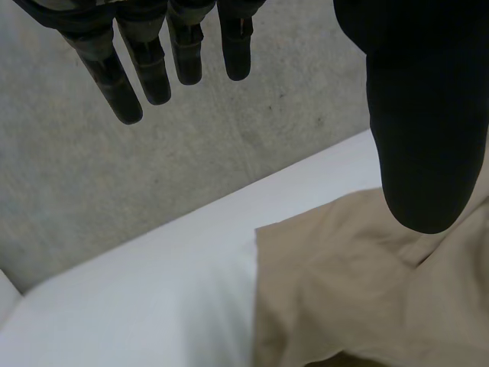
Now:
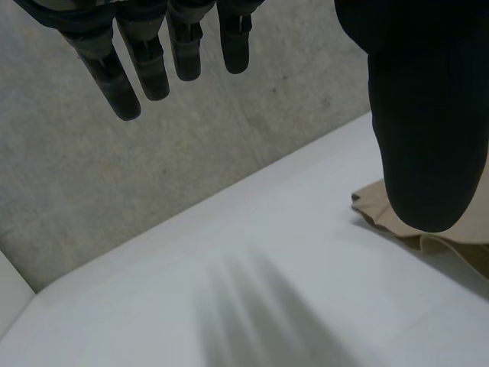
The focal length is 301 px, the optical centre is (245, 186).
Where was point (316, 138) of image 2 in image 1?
[307, 155]
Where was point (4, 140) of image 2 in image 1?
out of view
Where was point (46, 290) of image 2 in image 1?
[33, 291]
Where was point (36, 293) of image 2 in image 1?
[22, 294]
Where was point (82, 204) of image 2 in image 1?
[73, 209]
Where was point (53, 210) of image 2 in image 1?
[43, 214]
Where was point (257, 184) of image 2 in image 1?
[248, 200]
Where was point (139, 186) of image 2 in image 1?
[131, 194]
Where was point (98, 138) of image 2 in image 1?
[92, 145]
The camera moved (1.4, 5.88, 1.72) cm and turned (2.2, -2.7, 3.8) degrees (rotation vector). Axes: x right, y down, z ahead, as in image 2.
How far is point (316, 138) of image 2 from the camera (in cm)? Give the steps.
Same point in image 1: (307, 155)
Lens distortion: small
Without the rotation = (307, 155) rotated by (-2.2, 2.7, -3.8) degrees = (320, 162)
Parallax in y = 162 − 138 = 24 px
Pixels from centre = 162 − 186 = -24 px
Depth = (focal length × move down − pixels from centre × move ahead) ÷ parallax = (301 × 5.88 − (-24) × 1.72) ÷ 24 = (1769.88 − (-41.28)) ÷ 24 = 1811.16 ÷ 24 = 75.5 cm
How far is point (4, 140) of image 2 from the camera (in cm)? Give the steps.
Same point in image 1: out of view, so can't triangulate
Estimated depth ≈ 57.7 cm
